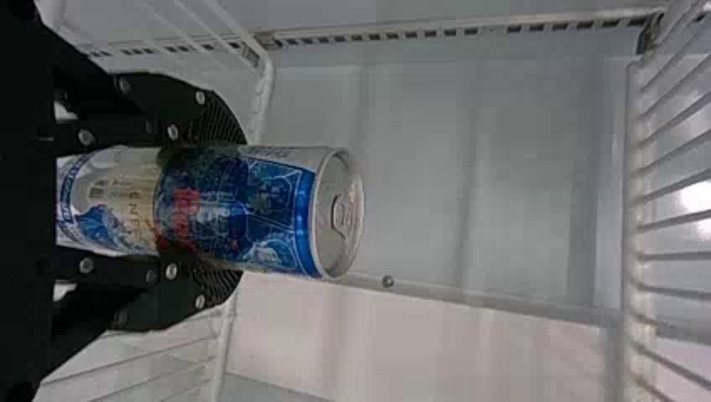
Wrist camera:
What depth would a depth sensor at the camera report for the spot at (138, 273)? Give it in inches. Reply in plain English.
Looks like 4.6 inches.
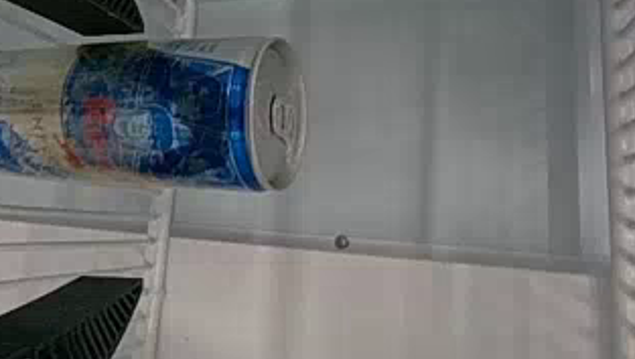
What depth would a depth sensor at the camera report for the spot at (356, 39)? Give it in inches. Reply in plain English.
Looks like 12.3 inches.
